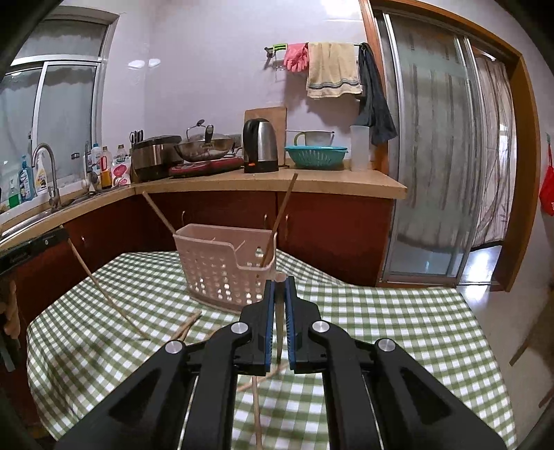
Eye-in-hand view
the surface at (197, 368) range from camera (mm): 60
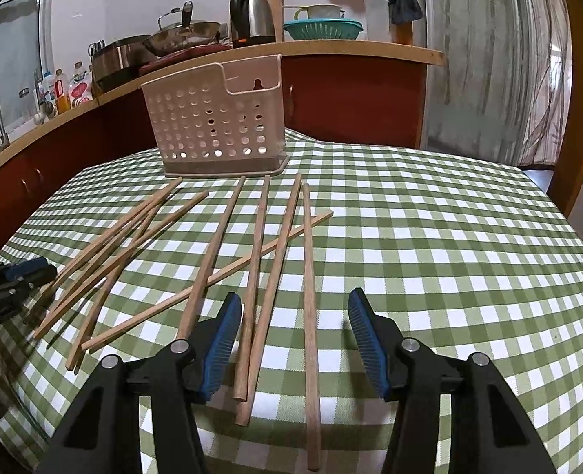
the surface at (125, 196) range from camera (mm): 300
